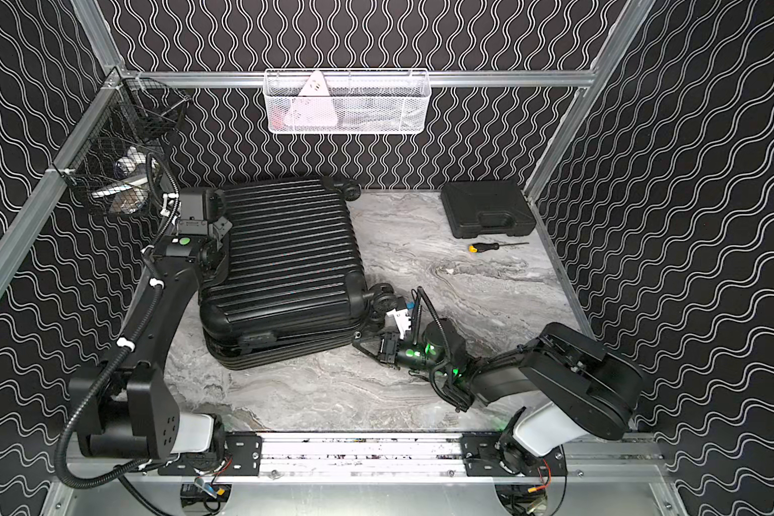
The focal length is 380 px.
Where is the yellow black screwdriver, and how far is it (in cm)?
(476, 247), 106.2 cm
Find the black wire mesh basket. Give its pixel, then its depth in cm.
(114, 164), 85.0 cm
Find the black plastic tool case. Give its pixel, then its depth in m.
(495, 207), 1.098 m
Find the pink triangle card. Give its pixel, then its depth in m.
(314, 106), 0.875 m
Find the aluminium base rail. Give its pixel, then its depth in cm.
(419, 457), 77.1 cm
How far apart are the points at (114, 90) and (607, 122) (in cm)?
120.8
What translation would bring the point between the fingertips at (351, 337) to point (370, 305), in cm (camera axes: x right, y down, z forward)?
3.7, -7.5, -3.7
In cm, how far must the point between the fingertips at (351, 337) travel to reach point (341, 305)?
9.8
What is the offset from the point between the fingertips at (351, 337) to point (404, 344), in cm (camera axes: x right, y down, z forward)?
10.3, -0.1, -5.5
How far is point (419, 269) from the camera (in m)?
1.04
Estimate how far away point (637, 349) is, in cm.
82.1
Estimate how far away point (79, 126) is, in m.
0.80
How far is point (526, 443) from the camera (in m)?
0.63
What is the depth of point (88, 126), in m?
0.80
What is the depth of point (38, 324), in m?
0.70
